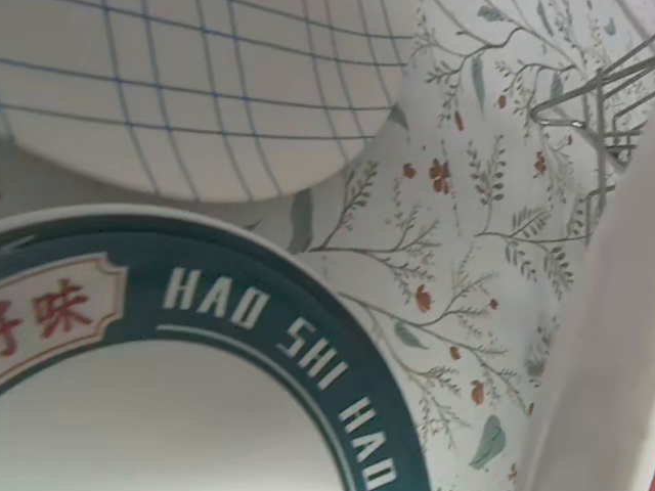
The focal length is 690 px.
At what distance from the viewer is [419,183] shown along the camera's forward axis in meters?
0.319

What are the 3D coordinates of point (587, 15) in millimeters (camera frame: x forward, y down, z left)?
(493, -160, -193)

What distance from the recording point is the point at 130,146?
218 mm

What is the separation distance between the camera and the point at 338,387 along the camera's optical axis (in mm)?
231

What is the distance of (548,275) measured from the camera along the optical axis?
0.389 metres

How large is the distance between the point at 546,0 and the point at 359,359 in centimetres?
31.0

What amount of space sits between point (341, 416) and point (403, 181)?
0.117 m

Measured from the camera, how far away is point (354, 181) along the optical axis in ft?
0.952

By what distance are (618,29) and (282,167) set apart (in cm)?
40.0

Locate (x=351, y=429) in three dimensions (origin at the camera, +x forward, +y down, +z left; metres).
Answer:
(0.234, 0.059, -0.009)

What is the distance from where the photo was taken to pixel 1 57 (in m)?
0.201

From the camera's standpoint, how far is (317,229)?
272 mm

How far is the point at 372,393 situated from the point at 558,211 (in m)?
0.224

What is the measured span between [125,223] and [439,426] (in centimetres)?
16.8

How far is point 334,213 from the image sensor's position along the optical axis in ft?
0.918

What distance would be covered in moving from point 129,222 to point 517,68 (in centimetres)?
28.1

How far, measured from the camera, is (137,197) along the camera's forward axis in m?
0.219

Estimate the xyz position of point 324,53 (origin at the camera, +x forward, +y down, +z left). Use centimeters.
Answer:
(28.3, -6.8, -0.2)
